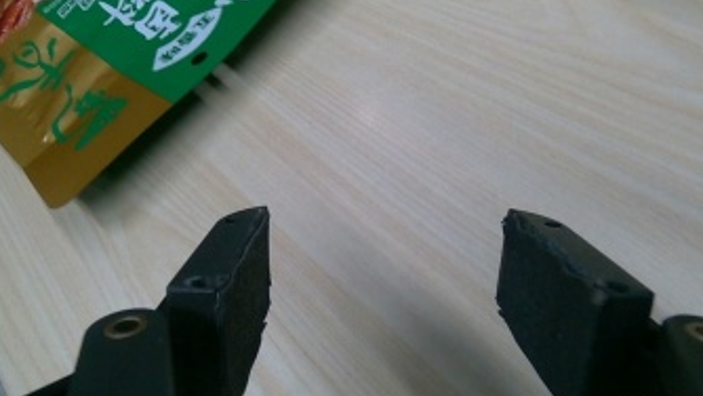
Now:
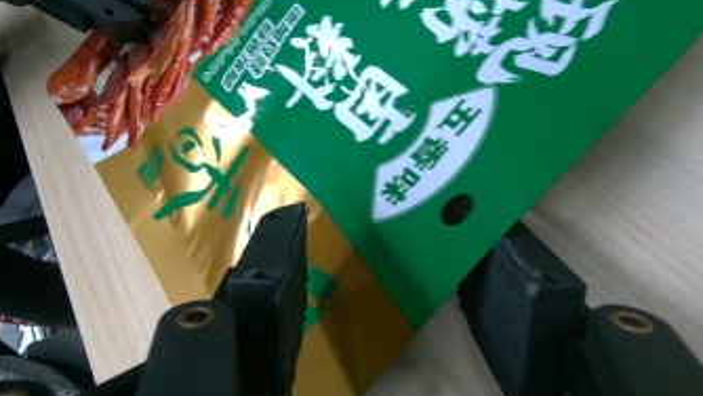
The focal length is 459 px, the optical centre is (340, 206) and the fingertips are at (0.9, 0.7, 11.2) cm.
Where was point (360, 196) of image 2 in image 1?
[146, 62]
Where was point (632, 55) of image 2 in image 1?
out of view
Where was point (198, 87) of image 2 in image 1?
[39, 16]
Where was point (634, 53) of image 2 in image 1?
out of view
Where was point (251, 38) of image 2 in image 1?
out of view
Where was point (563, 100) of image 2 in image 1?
[249, 9]
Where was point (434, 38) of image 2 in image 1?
out of view
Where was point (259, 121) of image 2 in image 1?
[84, 34]
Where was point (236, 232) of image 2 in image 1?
[60, 96]
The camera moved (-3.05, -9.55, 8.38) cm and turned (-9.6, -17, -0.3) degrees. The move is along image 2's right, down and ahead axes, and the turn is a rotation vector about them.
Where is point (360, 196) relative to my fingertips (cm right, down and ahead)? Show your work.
Match in image 1: (146, 62)
Lens distortion: small
With the camera's turn undone = (146, 62) rotated by (9.6, 17, 0.3) degrees = (286, -14)
Shift in y = -14 - 196 = -210 px
Pixels from centre = -14 - 206 = -220 px
Depth = (focal length * move down - pixels from centre * move ahead) / shift = (459 * (-9.55) - (-220) * 8.38) / (-210) = (-4383.45 - (-1843.6)) / (-210) = -2539.85 / (-210) = 12.1 cm
Right of the camera = (x - centre x) * depth / focal length = (360 - 340) * 12.1 / 459 = 0.5 cm
Down from the camera = (y - centre y) * depth / focal length = (196 - 206) * 12.1 / 459 = -0.3 cm
Offset = (right, down, depth) - fingertips = (0.5, -0.3, 12.1) - (0.9, 0.7, 11.2) = (-0.4, -1.0, 0.9) cm
Would closing now pinch that exact spot? maybe
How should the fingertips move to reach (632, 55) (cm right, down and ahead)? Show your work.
Match in image 1: out of view, so can't triangulate
Depth by eye ~ 9.7 cm
Right of the camera = (x - centre x) * depth / focal length = (632 - 340) * 9.7 / 459 = 6.2 cm
Down from the camera = (y - centre y) * depth / focal length = (55 - 206) * 9.7 / 459 = -3.2 cm
Offset = (right, down, depth) - fingertips = (6.2, -3.2, 9.7) - (0.9, 0.7, 11.2) = (5.3, -3.9, -1.5) cm
Would closing now pinch that exact spot? no
